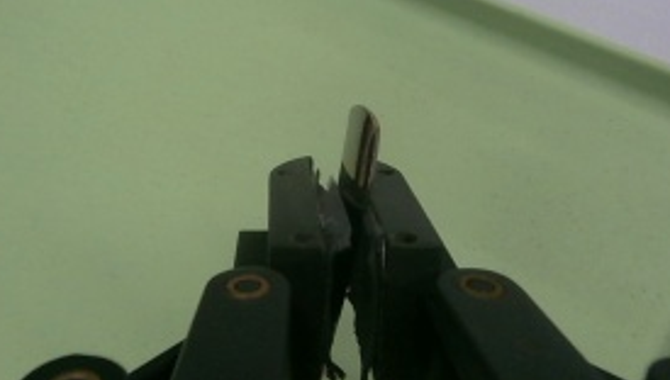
camera-to-spot at column 349, row 239 distance - 3in
the spot at column 227, row 42 distance from viewpoint - 8in
distance from camera to the spot at column 637, row 208 - 6in
the spot at column 546, row 225-the spot at column 225, row 295 closer to camera - the spot at column 225, row 295
dist the spot at column 227, row 42 to the spot at column 325, row 276 - 6in
depth of the spot at column 381, row 169 - 4in
the spot at column 381, row 169–the spot at column 225, row 295 distance - 2in
